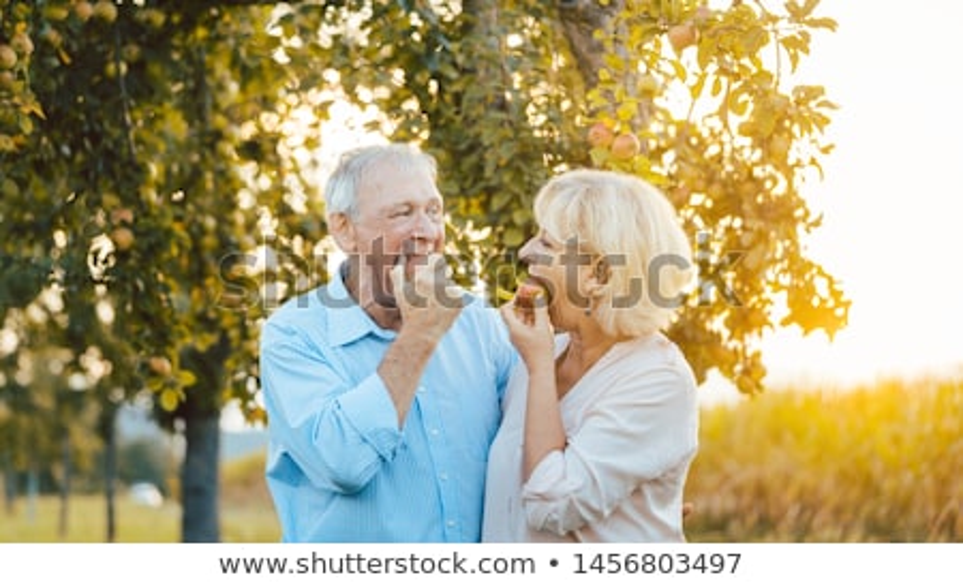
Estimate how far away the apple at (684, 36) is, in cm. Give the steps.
Edge pixels: (669, 42), (696, 29)
True size: about 7.4 cm
Size in the image = sqrt((696 - 669)^2 + (42 - 29)^2) = 30 px
Focal length: about 1350 px
Depth = focal length * true size / size in the image = 1350 * 7.4 / 30 = 333.0 cm
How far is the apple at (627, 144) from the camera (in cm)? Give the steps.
Edge pixels: (610, 147), (640, 147)
True size: about 7.6 cm
Size in the image = 640 - 610 = 30 px
Depth = focal length * true size / size in the image = 1350 * 7.6 / 30 = 342.0 cm
